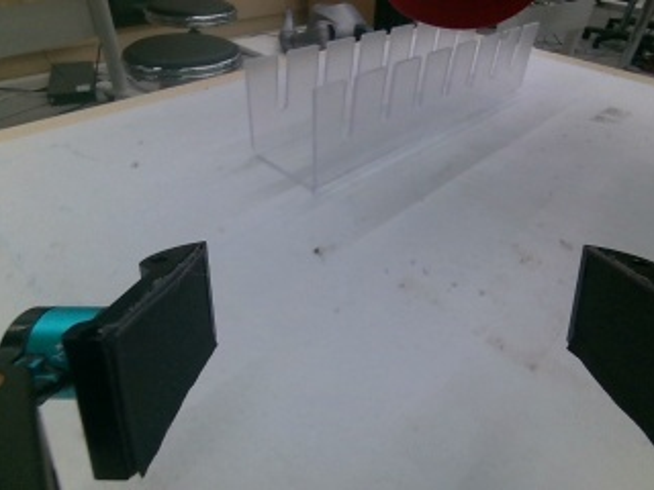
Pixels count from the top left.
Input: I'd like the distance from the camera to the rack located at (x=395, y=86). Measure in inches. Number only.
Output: 11.9
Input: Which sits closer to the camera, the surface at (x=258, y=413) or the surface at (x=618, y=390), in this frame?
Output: surface at (x=618, y=390)
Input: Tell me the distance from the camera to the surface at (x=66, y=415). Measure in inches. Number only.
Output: 6.6
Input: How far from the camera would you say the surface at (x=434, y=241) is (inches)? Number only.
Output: 10.0
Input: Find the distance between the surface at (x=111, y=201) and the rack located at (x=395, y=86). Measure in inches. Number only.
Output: 7.8
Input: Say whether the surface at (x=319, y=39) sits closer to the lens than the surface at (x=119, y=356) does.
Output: No.
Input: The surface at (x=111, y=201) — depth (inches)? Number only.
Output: 10.9
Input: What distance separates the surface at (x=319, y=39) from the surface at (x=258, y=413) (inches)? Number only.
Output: 97.4
